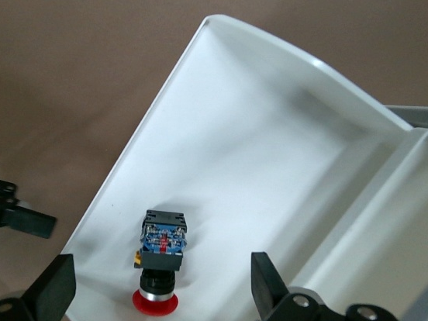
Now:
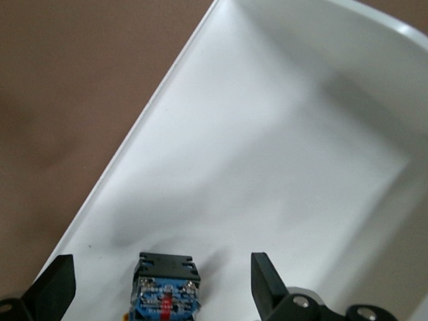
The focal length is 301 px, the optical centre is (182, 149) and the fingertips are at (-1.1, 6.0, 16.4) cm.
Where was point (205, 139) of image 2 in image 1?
[192, 130]
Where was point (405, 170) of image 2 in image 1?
[343, 152]
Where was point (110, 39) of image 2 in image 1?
[122, 46]
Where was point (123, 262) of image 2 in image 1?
[136, 215]
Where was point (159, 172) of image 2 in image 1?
[159, 154]
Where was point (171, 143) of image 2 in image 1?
[167, 134]
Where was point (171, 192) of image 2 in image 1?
[168, 167]
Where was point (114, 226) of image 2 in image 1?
[129, 192]
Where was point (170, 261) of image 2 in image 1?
[167, 215]
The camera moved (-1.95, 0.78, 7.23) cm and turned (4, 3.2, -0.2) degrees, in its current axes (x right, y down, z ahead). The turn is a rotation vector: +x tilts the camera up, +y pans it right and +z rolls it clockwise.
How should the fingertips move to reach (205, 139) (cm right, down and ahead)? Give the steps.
Match in image 1: (192, 130)
Lens distortion: small
With the camera's turn undone = (192, 130) rotated by (-4, -3.2, 0.2) degrees = (175, 151)
Shift in x = 175 - 205 = -30 px
Pixels from centre = 175 - 182 = -7 px
Depth = (focal length · move right - pixels from centre · move ahead) / shift = (301 · (-1.95) - (-7) · 7.23) / (-30) = (-586.95 - (-50.61)) / (-30) = -536.34 / (-30) = 17.9 cm
Right of the camera = (x - centre x) · depth / focal length = (205 - 182) · 17.9 / 301 = 1.4 cm
Down from the camera = (y - centre y) · depth / focal length = (139 - 149) · 17.9 / 301 = -0.6 cm
From the fingertips = (right, down, depth) - fingertips = (1.4, -0.6, 17.9) - (-1.1, 6.0, 16.4) = (2.5, -6.6, 1.5) cm
Is that point where the fingertips would close? no
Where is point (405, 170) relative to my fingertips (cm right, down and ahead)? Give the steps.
Match in image 1: (343, 152)
Lens distortion: small
With the camera's turn undone = (343, 152) rotated by (-4, -3.2, 0.2) degrees = (322, 173)
Shift in x = 322 - 405 = -83 px
Pixels from centre = 322 - 182 = 140 px
Depth = (focal length · move right - pixels from centre · move ahead) / shift = (301 · (-1.95) - 140 · 7.23) / (-83) = (-586.95 - 1012.2) / (-83) = -1599.15 / (-83) = 19.3 cm
Right of the camera ≈ 14.5 cm
Down from the camera ≈ 1.4 cm
From the fingertips = (right, down, depth) - fingertips = (14.5, 1.4, 19.3) - (-1.1, 6.0, 16.4) = (15.6, -4.6, 2.9) cm
Is that point where the fingertips would close? no
